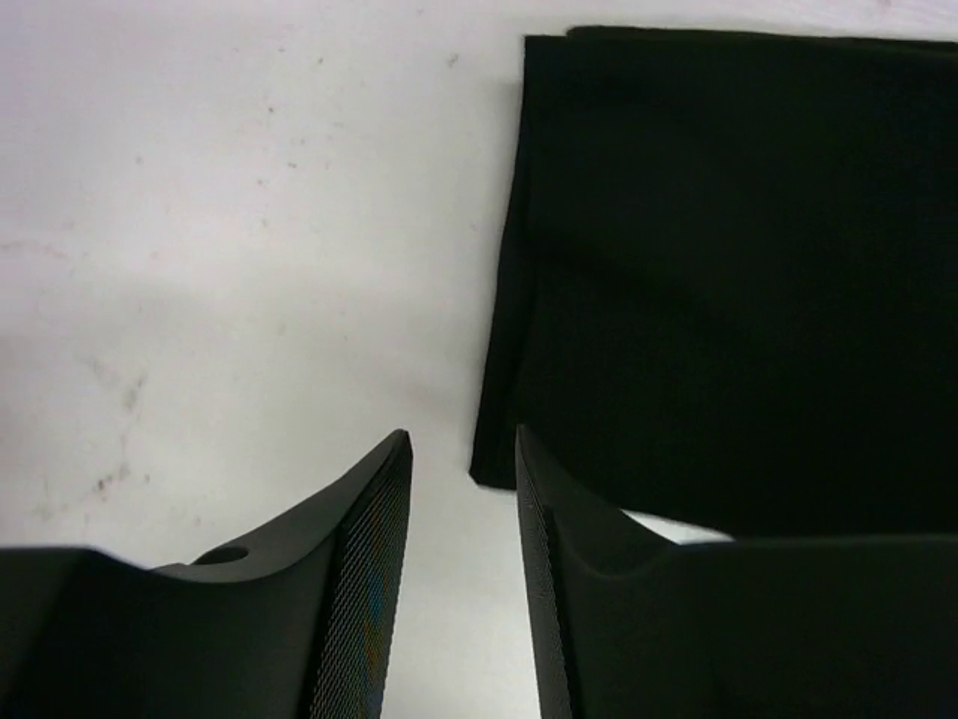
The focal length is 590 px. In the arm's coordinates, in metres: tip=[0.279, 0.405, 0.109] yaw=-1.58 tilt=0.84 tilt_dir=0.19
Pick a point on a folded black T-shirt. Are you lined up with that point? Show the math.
Folded black T-shirt: pixel (734, 270)
Spot straight below the gripper: (515, 402)
Gap right in the image ≈ 0.080 m
Gap up in the image ≈ 0.049 m
Image right, in the arm's axes = (cos(yaw), sin(yaw)) = (cos(-1.58), sin(-1.58)) = (-0.009, -1.000)
Image up, in the arm's axes = (-sin(yaw), cos(yaw)) = (1.000, -0.009)
Move = gap right × image right + gap up × image up = 0.080 × (-0.009, -1.000) + 0.049 × (1.000, -0.009) = (0.048, -0.080) m
Goal = tip + move = (0.279, 0.405) + (0.048, -0.080) = (0.327, 0.325) m
Distance to move = √(0.048² + (-0.080)²) = 0.093 m
Lined up (within 0.02 m)? 0.093 ≥ 0.02, so no
